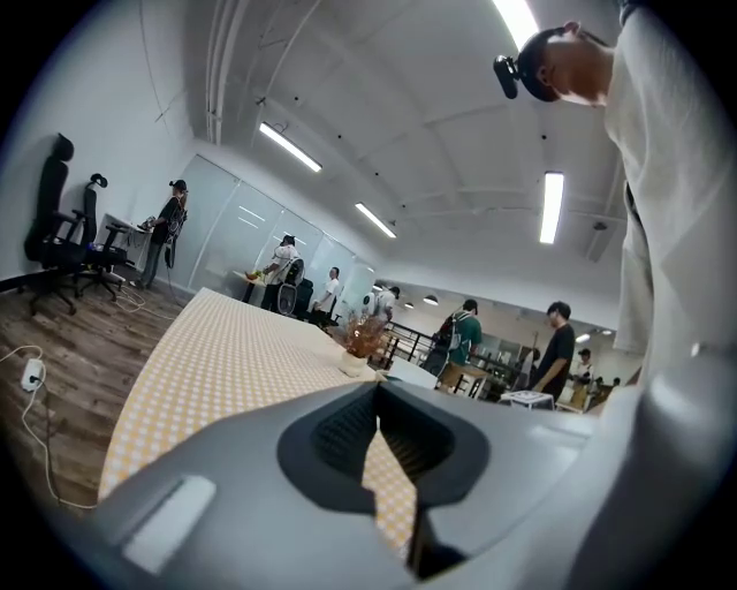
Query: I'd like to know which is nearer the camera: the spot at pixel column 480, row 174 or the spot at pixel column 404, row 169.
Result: the spot at pixel column 480, row 174
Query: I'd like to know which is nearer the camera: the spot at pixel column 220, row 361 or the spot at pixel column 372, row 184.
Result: the spot at pixel column 220, row 361
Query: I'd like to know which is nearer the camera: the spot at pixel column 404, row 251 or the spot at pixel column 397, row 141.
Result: the spot at pixel column 397, row 141
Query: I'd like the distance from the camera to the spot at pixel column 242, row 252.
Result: Somewhere near 2.9 m.
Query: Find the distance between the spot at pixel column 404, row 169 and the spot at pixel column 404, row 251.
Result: About 2.3 m, straight-line.
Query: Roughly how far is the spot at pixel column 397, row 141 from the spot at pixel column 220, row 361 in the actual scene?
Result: Roughly 3.5 m in a straight line.
